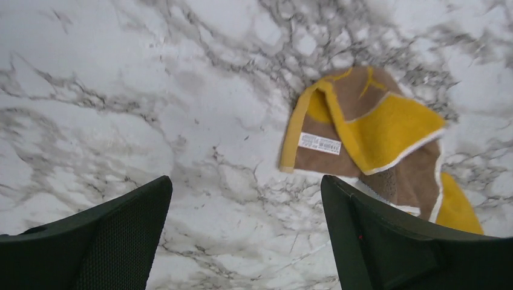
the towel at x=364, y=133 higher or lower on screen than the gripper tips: higher
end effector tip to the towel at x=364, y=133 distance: 201 mm
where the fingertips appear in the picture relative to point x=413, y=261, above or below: above
